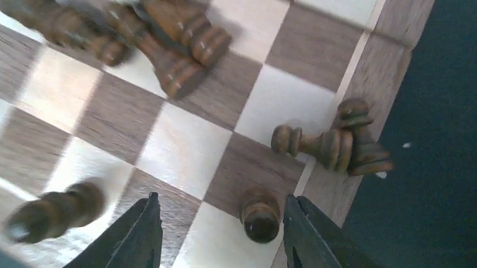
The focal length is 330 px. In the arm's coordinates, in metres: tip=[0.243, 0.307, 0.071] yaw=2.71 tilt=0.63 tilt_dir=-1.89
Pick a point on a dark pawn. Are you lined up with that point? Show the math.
Dark pawn: pixel (43, 219)
Spot straight below the gripper: (229, 200)
Gap right in the image: about -0.054 m
Gap up in the image: about -0.002 m
Image right, in the arm's axes = (cos(yaw), sin(yaw)) = (cos(2.71), sin(2.71)) = (-0.908, 0.418)
Image up, in the arm's axes = (-sin(yaw), cos(yaw)) = (-0.418, -0.908)
Move = gap right * image right + gap up * image up = -0.054 * (-0.908, 0.418) + (-0.002) * (-0.418, -0.908) = (0.050, -0.021) m
Goal = tip + move = (0.243, 0.307) + (0.050, -0.021) = (0.293, 0.286) m
Distance to move = sqrt(0.050^2 + (-0.021)^2) = 0.054 m
Lined up (within 0.02 m)? 0.054 >= 0.02, so no
